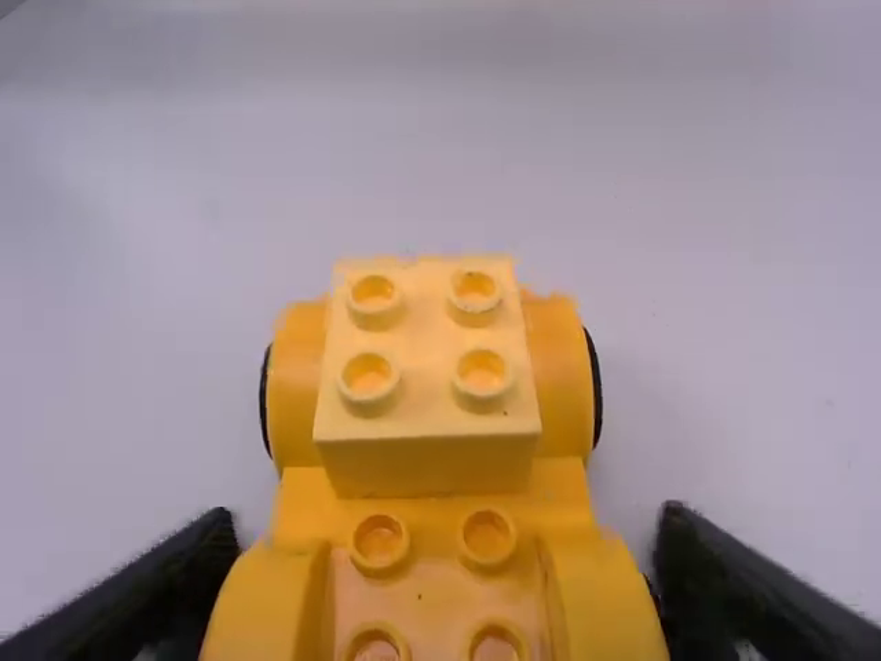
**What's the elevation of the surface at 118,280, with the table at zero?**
It's 0.0 cm up.

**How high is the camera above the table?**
It's 10.3 cm up.

